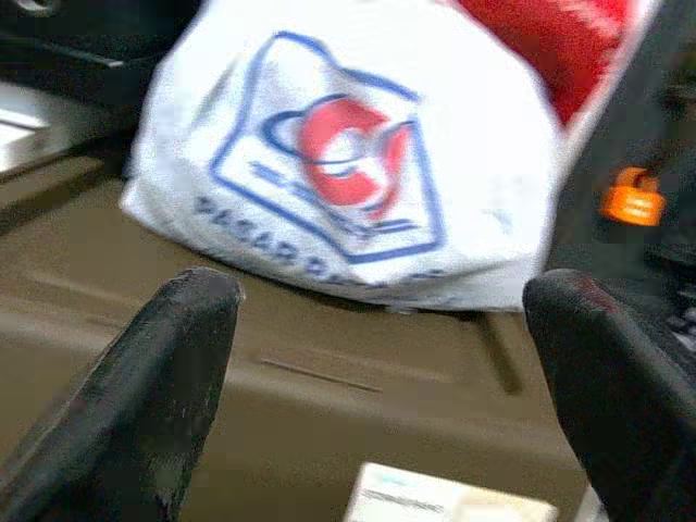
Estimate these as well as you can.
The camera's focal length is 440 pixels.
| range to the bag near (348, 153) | 0.270 m |
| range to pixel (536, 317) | 0.096 m |
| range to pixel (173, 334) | 0.069 m |
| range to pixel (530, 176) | 0.321 m |
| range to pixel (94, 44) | 0.290 m |
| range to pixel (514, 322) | 0.348 m |
